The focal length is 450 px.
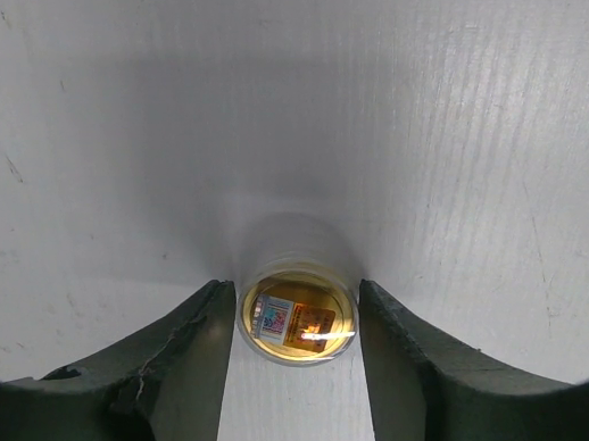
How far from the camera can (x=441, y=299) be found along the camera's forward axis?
15.1 cm

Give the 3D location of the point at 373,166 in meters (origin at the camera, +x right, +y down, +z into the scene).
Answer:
(0.024, -0.016, 0.134)

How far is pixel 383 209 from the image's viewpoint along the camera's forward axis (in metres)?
0.14

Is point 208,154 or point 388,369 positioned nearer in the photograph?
point 388,369

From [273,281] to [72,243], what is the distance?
7.1 centimetres

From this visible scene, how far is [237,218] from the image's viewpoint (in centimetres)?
14.4

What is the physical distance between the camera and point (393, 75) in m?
0.12

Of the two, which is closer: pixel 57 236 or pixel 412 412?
pixel 412 412

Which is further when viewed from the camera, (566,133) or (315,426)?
(315,426)

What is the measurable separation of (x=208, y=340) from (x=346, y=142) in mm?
67

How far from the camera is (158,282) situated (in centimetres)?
15.6

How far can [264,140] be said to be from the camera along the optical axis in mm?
133

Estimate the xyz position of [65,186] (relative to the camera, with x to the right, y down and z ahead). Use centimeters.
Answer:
(-7.4, -1.1, 14.4)

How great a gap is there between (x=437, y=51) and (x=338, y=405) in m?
0.13

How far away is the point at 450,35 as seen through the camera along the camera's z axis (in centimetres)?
11.8

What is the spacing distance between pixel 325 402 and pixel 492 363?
10.9cm

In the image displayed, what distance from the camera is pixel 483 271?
14.5cm
